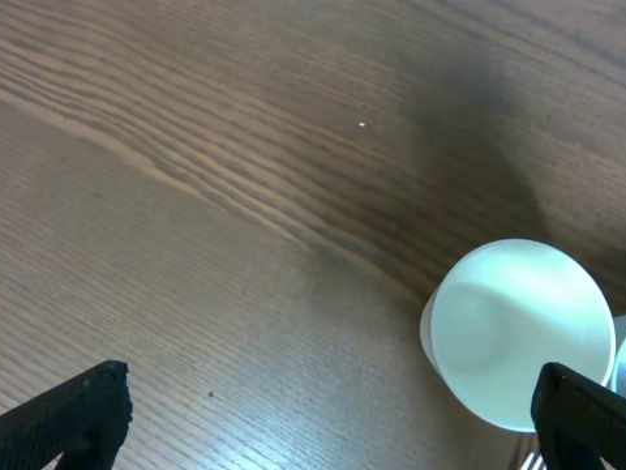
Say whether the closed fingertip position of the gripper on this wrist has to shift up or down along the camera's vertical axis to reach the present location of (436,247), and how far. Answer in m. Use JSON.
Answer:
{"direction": "up", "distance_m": 0.026}

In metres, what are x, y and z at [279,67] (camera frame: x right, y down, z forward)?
(-0.024, -0.121, 0.306)

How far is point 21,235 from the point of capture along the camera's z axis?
0.944ft

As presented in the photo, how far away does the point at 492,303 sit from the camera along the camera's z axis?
25.8cm

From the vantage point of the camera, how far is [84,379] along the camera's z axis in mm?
84

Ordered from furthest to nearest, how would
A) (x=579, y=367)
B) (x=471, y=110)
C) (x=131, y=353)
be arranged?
(x=471, y=110), (x=131, y=353), (x=579, y=367)

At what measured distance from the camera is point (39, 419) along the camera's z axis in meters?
0.072

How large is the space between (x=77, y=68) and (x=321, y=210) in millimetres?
213

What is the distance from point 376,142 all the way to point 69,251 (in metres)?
0.217

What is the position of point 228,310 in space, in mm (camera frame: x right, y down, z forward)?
(-53, 47, 268)

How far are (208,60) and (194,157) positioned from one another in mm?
76

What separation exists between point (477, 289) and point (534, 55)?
0.577 feet

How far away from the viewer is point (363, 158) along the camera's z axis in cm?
28.6

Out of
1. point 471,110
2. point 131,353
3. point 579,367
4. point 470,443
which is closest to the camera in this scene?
point 579,367

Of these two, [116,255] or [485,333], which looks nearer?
[485,333]

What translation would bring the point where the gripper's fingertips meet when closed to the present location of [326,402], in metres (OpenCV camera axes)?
(0.007, 0.066, 0.157)

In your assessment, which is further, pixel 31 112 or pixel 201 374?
pixel 31 112

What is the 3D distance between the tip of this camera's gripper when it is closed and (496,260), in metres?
0.130

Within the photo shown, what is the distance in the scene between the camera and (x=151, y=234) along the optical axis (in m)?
0.282

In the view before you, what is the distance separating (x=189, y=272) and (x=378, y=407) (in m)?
0.144

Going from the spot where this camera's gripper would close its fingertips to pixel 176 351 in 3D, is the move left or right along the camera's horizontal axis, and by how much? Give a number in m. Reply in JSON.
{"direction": "left", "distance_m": 0.086}

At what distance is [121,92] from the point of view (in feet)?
1.014

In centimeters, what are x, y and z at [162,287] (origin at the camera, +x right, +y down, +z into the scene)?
(-9.6, 3.4, 27.4)

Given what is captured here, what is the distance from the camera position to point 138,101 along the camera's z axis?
0.307 metres

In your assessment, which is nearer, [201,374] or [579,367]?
[579,367]

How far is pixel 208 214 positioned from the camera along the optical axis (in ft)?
0.930

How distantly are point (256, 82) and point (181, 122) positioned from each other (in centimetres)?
6.0
